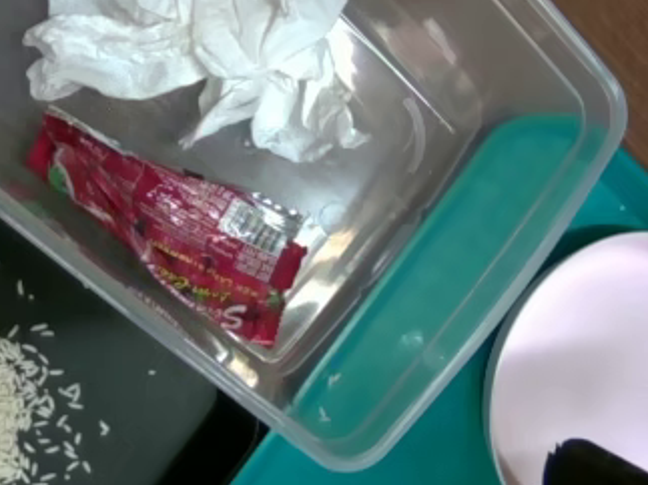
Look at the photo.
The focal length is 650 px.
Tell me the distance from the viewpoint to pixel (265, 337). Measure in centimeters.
29.6cm from the camera.
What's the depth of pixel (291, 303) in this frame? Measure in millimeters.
The depth is 328mm.
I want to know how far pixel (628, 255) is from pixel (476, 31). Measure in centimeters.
It's about 16.5cm.
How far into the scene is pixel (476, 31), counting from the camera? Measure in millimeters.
It's 302mm away.
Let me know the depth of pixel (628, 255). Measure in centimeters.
It's roughly 38.5cm from the lens.
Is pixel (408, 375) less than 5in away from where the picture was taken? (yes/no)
No.
